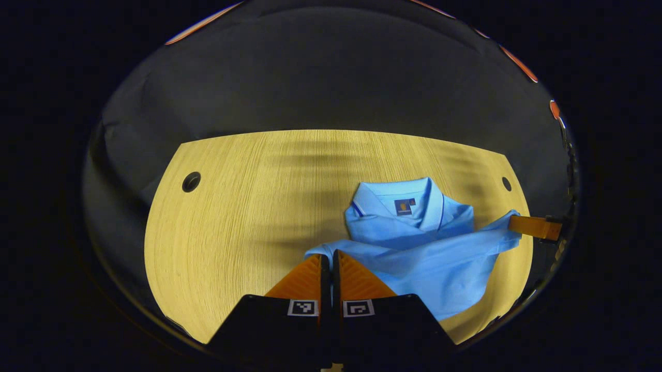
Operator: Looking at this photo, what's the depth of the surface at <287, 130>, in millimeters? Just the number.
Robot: 363
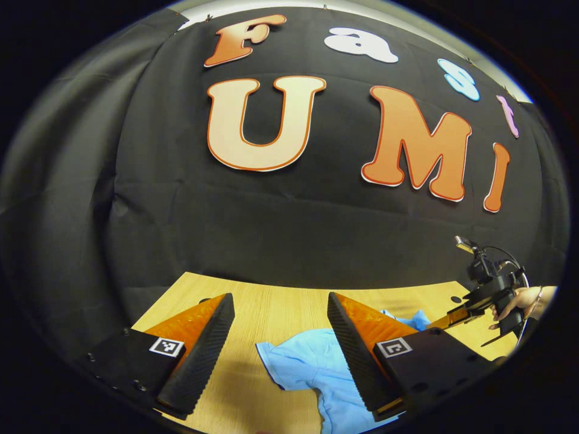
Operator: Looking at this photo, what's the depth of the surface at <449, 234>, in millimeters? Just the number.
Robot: 489
